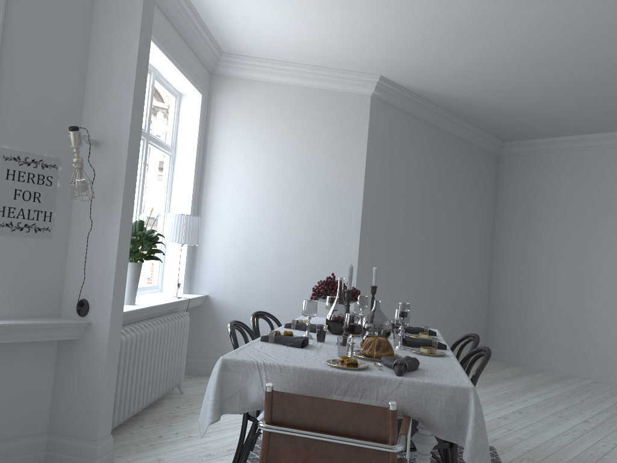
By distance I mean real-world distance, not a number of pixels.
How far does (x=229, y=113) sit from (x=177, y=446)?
3435mm

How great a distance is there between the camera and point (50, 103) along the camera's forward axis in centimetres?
299

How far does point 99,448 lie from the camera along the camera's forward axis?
296cm

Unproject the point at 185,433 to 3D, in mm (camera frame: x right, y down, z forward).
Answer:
(-862, 1416, 3755)

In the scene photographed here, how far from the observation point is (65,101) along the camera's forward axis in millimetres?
3055

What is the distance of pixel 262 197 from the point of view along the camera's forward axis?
5.69 meters

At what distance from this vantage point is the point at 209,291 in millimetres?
5566

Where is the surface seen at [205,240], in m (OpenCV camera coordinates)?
(-1.07, 0.10, 5.58)

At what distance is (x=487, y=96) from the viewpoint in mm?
6194

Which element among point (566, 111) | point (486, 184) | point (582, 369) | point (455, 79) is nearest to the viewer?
point (455, 79)

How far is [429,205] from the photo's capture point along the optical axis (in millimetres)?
6921

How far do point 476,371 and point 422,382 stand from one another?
2.02 feet

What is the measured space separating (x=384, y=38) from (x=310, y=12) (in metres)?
0.78

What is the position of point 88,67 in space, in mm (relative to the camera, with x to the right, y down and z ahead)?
(-1292, -962, 3142)

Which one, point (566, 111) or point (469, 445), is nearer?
point (469, 445)

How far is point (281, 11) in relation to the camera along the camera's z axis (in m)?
4.51

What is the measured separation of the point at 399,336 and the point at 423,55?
327cm

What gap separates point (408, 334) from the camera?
3560mm

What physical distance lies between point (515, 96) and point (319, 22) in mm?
2744

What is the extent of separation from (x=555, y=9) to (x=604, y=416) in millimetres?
3836

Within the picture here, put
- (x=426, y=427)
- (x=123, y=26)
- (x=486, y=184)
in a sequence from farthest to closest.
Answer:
1. (x=486, y=184)
2. (x=123, y=26)
3. (x=426, y=427)

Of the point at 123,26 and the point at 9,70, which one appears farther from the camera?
the point at 123,26
